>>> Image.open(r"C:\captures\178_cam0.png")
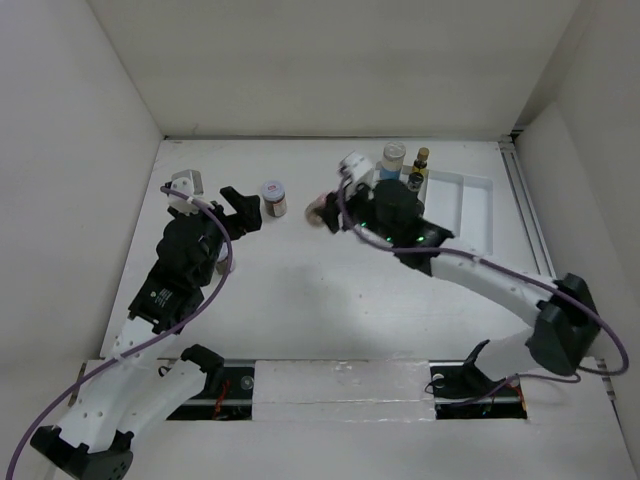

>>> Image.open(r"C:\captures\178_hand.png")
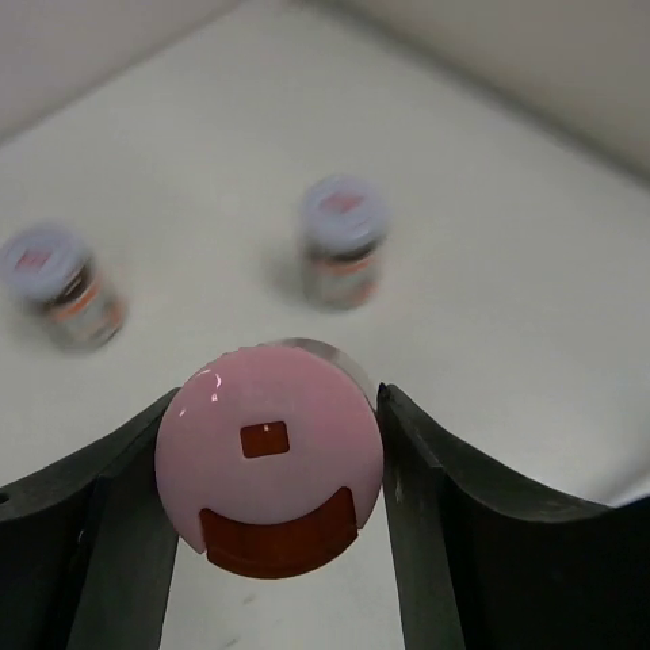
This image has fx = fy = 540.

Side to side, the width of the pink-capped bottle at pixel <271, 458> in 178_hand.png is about 4.6 cm.
